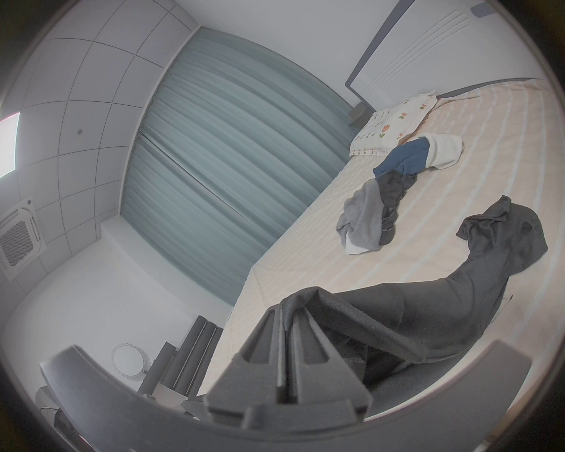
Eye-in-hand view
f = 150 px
What is the range offset of the spot at x=228, y=256 behind the spot at x=420, y=270? Answer: 1.82 meters.
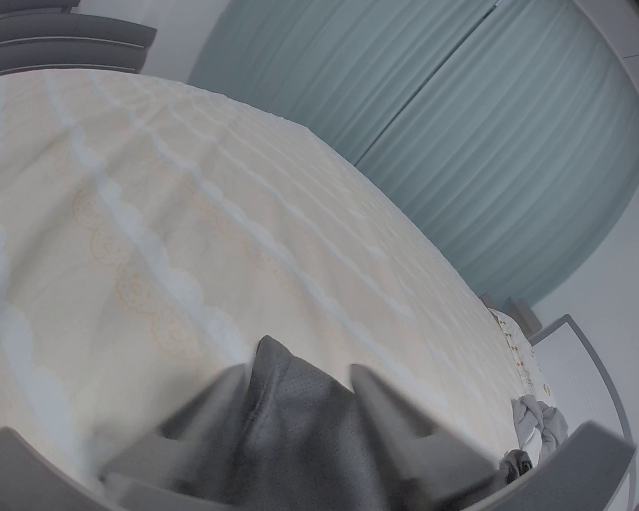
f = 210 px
What is the range offset of the spot at x=411, y=140 behind the spot at x=177, y=273? Answer: 1.03 meters.
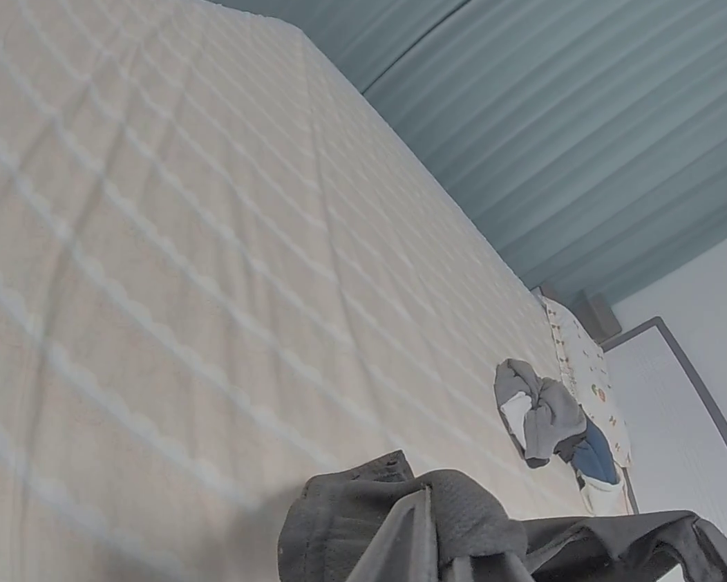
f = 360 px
What is the range offset of the spot at x=706, y=480 behind the spot at x=141, y=354? Answer: 0.47 meters.
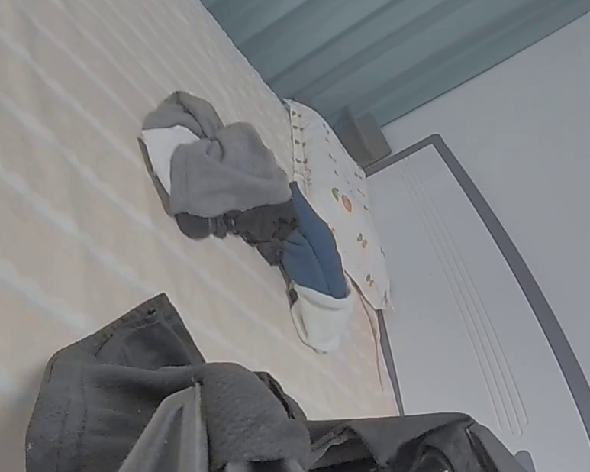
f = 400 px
What is the range offset of the spot at x=254, y=261 behind the spot at x=24, y=376? Answer: 0.42 meters.
